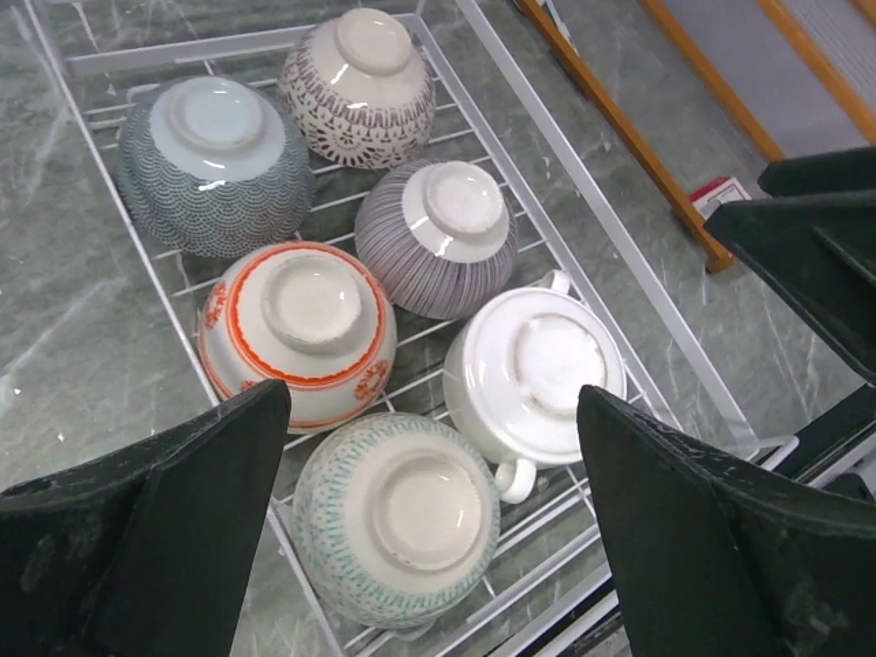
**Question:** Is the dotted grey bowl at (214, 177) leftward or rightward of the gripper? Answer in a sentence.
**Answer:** In the photo, the dotted grey bowl at (214, 177) is found to the left of the gripper.

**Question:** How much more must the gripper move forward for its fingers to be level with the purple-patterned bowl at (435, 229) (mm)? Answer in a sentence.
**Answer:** Looking down the gripper's axis, the fingertips are behind the purple-patterned bowl at (435, 229) by 166mm.

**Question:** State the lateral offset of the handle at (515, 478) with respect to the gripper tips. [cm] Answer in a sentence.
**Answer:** The lateral offset of the handle at (515, 478) from the gripper fingertips is 4.1cm to the right.

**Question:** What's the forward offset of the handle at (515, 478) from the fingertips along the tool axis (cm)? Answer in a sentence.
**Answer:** Ignoring sideways offset, the handle at (515, 478) is ahead of the fingertips along the approach axis by 4.8cm.

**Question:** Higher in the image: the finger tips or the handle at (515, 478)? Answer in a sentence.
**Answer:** In the image, the finger tips appear higher than the handle at (515, 478).

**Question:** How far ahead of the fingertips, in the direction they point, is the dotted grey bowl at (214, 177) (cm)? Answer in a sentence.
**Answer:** Depth-wise, along the approach, the dotted grey bowl at (214, 177) lies in front of the fingers by 16.4cm.

